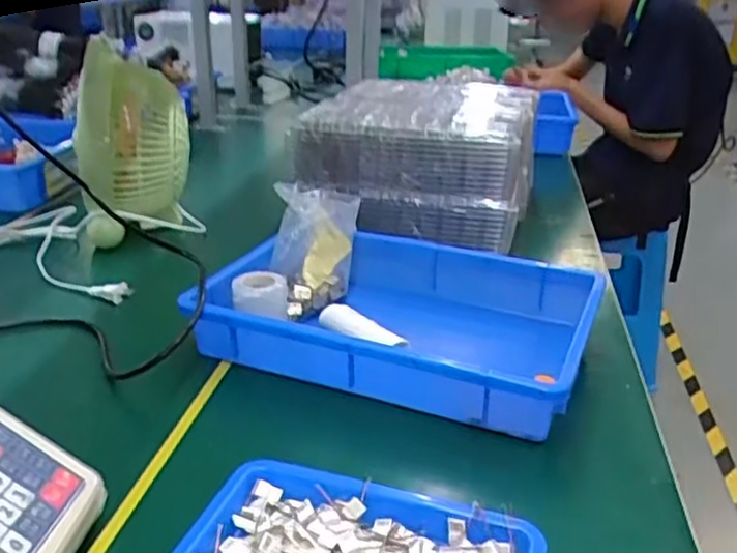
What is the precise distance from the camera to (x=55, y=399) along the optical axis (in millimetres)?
641

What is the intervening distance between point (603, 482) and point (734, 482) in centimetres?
138.3

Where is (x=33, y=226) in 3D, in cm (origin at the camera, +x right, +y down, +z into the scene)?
(-45.5, -6.8, 96.9)

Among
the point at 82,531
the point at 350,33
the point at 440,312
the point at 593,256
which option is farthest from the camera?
the point at 350,33

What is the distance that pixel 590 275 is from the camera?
0.72 meters

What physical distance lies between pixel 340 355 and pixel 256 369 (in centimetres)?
10.7

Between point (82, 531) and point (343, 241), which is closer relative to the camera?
point (82, 531)

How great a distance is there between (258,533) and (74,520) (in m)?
0.12

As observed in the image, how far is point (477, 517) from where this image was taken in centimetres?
47.1

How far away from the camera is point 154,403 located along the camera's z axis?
2.172 ft

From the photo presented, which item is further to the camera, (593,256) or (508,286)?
(593,256)

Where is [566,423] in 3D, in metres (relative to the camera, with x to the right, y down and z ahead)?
(0.171, 0.126, 0.615)

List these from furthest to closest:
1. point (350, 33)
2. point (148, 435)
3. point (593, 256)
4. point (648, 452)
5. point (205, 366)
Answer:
1. point (350, 33)
2. point (593, 256)
3. point (205, 366)
4. point (148, 435)
5. point (648, 452)

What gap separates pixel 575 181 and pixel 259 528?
127.6 centimetres

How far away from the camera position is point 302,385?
0.66m

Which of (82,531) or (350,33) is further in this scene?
(350,33)

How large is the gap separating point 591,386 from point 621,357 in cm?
5.6

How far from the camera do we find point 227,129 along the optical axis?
1.66m

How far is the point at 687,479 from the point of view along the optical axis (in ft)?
6.02

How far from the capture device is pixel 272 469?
1.682 feet

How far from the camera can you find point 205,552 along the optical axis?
46.3 cm

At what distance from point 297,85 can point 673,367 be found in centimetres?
139.1

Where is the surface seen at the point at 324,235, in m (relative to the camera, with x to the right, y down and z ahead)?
(-0.047, -0.044, 0.766)
